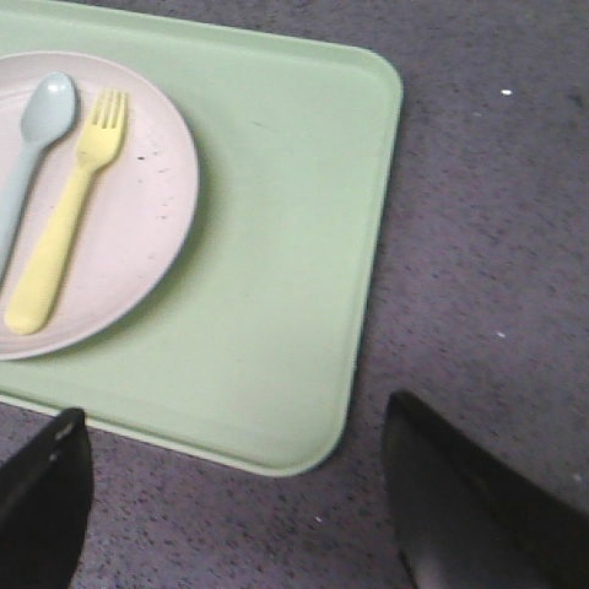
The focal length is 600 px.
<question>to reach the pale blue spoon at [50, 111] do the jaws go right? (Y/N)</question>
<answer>N</answer>
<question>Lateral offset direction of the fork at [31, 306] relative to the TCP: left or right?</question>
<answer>My answer: left.</answer>
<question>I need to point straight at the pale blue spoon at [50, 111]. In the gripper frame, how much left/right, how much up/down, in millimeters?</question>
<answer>Shift 117mm to the left and 37mm up.</answer>
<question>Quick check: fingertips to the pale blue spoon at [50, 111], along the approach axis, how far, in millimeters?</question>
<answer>Approx. 291mm.</answer>
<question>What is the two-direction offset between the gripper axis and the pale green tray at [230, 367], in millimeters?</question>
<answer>It's 5mm to the left and 82mm down.</answer>
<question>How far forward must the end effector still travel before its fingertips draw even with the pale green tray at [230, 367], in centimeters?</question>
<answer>Approximately 18.0cm.</answer>
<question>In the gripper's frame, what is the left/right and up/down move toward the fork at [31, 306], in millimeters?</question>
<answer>Move the gripper 111mm to the left and 56mm down.</answer>
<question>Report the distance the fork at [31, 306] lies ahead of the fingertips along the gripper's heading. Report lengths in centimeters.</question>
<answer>19.9cm from the fingertips.</answer>
